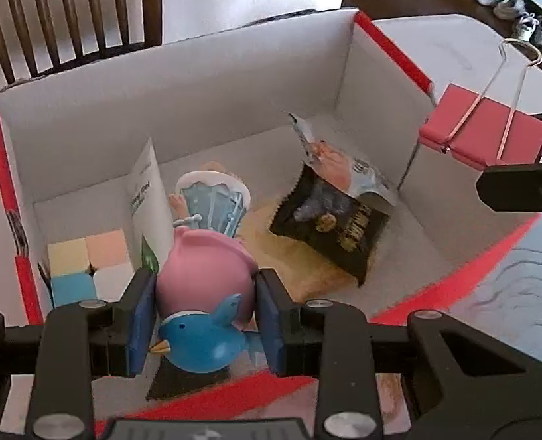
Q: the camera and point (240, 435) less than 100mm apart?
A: yes
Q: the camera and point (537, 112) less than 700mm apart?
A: yes
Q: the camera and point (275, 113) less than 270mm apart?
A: no
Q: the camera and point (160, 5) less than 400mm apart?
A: no
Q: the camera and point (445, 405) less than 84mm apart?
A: yes
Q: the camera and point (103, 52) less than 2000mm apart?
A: yes
